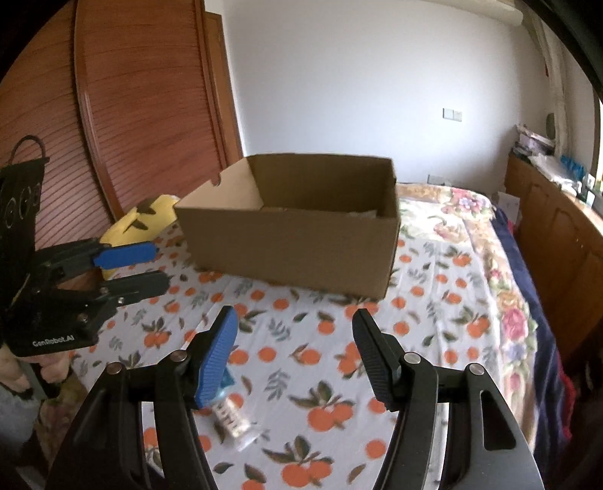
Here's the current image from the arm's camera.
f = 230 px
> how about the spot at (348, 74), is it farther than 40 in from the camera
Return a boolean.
True
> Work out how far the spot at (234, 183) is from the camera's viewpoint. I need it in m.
0.441 m.
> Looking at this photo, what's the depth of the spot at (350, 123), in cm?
177.1 cm.
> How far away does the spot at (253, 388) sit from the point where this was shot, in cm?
20.9 cm.
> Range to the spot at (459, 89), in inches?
48.0 in.
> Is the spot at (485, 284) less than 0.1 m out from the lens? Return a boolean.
False
